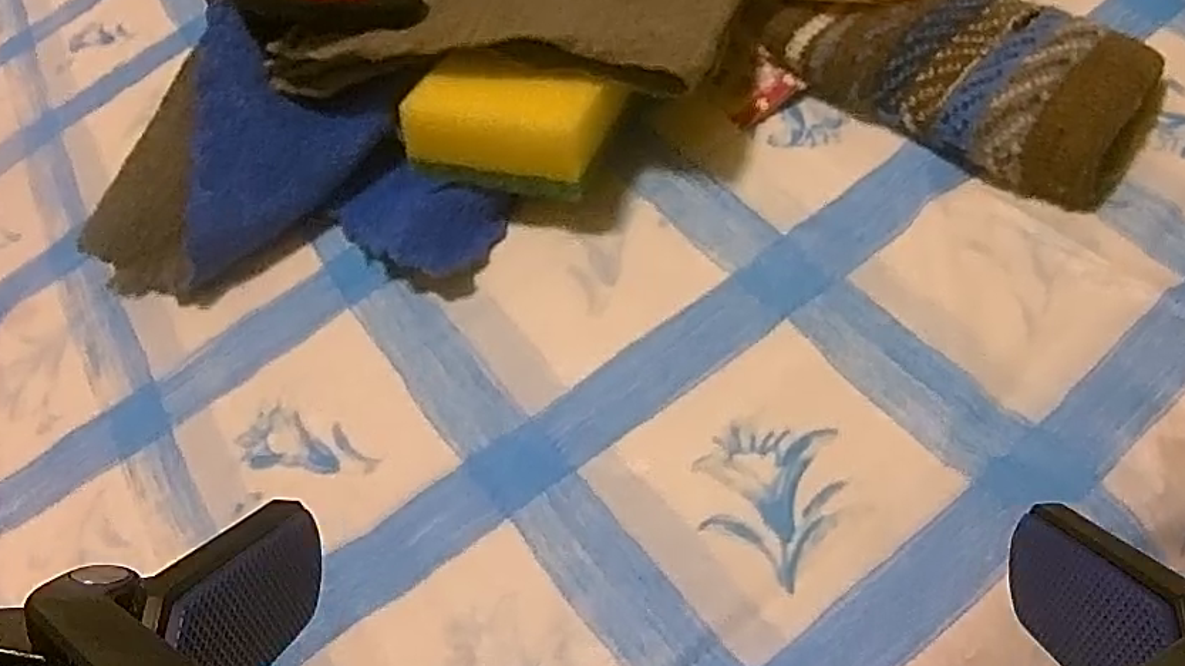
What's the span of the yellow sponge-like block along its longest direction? 7.7 cm
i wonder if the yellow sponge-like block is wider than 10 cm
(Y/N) N
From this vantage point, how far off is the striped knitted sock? 36.6 cm
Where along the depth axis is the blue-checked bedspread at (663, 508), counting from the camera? 31.6 cm
